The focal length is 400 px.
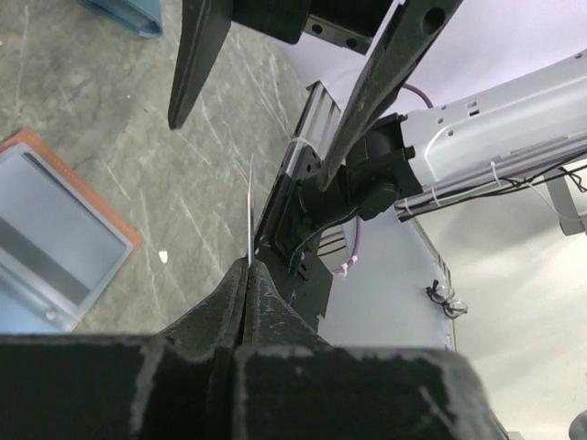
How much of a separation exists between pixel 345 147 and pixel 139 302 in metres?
0.188

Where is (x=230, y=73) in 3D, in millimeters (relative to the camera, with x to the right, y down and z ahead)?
(-76, -175, 470)

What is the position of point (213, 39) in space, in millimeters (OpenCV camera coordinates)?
(-38, -84, 183)

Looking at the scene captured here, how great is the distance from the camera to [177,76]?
0.169m

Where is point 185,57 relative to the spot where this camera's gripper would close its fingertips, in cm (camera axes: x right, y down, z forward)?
(-3.0, -8.8, 1.8)

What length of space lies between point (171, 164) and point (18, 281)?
16.7cm

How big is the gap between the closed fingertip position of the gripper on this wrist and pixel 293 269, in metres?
0.267

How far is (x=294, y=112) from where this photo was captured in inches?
22.79

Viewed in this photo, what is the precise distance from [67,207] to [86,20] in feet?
0.595

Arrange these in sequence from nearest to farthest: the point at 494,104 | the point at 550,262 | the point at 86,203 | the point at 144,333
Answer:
the point at 86,203
the point at 144,333
the point at 494,104
the point at 550,262

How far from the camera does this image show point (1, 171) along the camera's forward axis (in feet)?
0.695

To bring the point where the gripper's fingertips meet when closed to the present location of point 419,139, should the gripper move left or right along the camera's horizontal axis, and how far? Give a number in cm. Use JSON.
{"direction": "right", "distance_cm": 13.7}

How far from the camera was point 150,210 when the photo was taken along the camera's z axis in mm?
308

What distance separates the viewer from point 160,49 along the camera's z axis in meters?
0.381

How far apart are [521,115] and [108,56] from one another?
1.180ft

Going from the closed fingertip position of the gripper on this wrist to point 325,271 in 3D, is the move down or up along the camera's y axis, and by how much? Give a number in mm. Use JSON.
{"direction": "down", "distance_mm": 45}

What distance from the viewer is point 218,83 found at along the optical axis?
0.444 meters

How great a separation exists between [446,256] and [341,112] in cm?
60.2

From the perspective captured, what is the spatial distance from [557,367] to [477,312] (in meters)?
0.447

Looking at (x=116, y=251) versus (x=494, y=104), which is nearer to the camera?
(x=116, y=251)

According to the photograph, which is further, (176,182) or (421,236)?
(421,236)

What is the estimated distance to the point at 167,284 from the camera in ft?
0.979

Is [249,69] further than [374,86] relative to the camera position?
Yes

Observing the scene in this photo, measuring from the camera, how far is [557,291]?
3.869 ft

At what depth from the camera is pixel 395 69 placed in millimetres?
165

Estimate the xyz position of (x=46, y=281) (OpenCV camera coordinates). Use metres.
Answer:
(-0.140, 0.035, 0.214)

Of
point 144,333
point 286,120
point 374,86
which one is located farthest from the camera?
point 286,120
